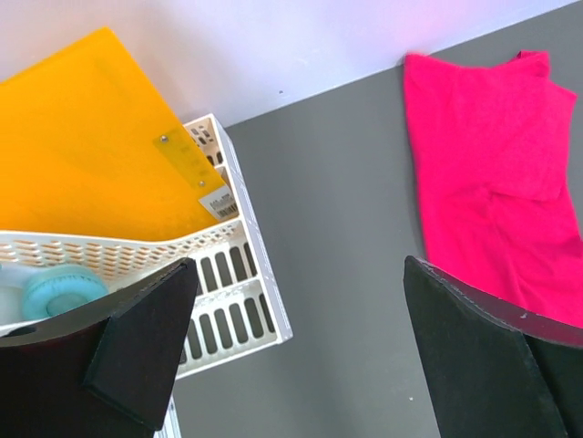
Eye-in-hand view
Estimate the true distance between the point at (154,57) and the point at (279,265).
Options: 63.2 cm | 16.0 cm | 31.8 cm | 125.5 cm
31.8 cm
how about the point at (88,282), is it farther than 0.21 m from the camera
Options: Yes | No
Yes
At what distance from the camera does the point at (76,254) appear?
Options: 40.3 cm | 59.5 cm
40.3 cm
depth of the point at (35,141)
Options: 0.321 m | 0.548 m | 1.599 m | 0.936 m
0.321 m
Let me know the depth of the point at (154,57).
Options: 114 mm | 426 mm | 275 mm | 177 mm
426 mm
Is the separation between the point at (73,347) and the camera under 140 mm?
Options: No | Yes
Yes
